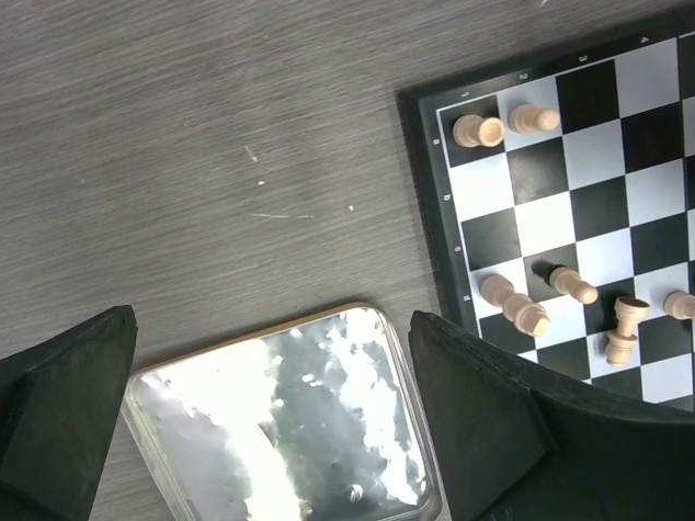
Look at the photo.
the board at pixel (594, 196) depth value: 26.7 centimetres.
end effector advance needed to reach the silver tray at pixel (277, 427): 3.9 centimetres.
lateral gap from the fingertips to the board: 18.3 centimetres right.
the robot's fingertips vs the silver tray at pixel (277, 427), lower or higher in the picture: Higher.
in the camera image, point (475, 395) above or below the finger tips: Below.
